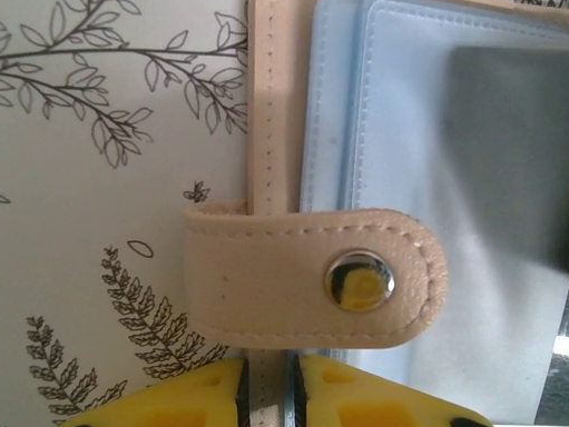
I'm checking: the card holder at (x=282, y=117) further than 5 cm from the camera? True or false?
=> True
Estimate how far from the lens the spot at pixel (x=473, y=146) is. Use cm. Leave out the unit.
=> 9.3
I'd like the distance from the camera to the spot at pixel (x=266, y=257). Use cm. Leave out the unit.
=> 6.5
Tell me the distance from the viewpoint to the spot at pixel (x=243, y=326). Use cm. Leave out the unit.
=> 6.9
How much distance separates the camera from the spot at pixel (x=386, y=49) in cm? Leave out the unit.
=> 8.1
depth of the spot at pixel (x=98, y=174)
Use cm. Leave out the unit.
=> 7.4
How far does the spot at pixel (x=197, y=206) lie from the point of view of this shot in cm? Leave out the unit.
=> 8.2
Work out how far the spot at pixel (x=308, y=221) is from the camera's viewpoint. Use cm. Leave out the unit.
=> 6.4
